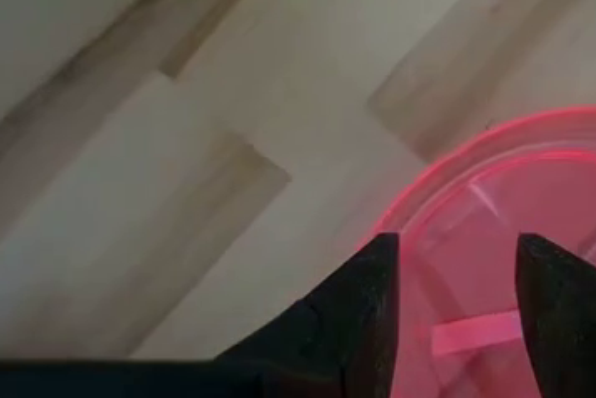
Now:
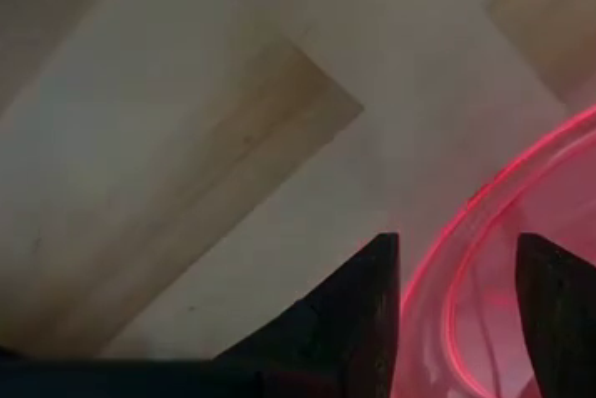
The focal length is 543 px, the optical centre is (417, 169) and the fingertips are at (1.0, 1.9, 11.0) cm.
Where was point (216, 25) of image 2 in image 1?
[189, 127]
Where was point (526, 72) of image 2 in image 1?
[399, 144]
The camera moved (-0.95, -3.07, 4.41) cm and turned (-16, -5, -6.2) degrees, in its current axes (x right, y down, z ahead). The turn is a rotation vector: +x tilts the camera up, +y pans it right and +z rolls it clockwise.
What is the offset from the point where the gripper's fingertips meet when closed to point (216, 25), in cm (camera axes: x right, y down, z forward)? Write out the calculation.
Same point in image 1: (189, 127)
Lens distortion: small
Corrected for the turn = (189, 127) rotated by (16, 5, 6.2) degrees = (244, -52)
Disparity in y = -52 - 25 = -77 px
Pixels from centre = -52 - 169 = -221 px
Depth = (focal length × move down - pixels from centre × move ahead) / disparity = (543 × (-3.07) - (-221) × 4.41) / (-77) = (-1667.01 - (-974.61)) / (-77) = -692.4 / (-77) = 9.0 cm
Right of the camera = (x - centre x) × depth / focal length = (216 - 417) × 9.0 / 543 = -3.3 cm
Down from the camera = (y - centre y) × depth / focal length = (25 - 169) × 9.0 / 543 = -2.4 cm
From the fingertips = (right, down, depth) - fingertips = (-3.3, -2.4, 9.0) - (1.0, 1.9, 11.0) = (-4.3, -4.3, -2.0) cm
Between the fingers? no
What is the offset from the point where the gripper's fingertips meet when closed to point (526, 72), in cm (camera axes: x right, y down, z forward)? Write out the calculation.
Same point in image 1: (399, 144)
Lens distortion: small
Corrected for the turn = (399, 144) rotated by (16, 5, 6.2) degrees = (458, -13)
Disparity in y = -13 - 72 = -85 px
Pixels from centre = -13 - 169 = -182 px
Depth = (focal length × move down - pixels from centre × move ahead) / disparity = (543 × (-3.07) - (-182) × 4.41) / (-85) = (-1667.01 - (-802.62)) / (-85) = -864.39 / (-85) = 10.2 cm
Right of the camera = (x - centre x) × depth / focal length = (526 - 417) × 10.2 / 543 = 2.0 cm
Down from the camera = (y - centre y) × depth / focal length = (72 - 169) × 10.2 / 543 = -1.8 cm
From the fingertips = (right, down, depth) - fingertips = (2.0, -1.8, 10.2) - (1.0, 1.9, 11.0) = (1.0, -3.7, -0.8) cm
Between the fingers? no
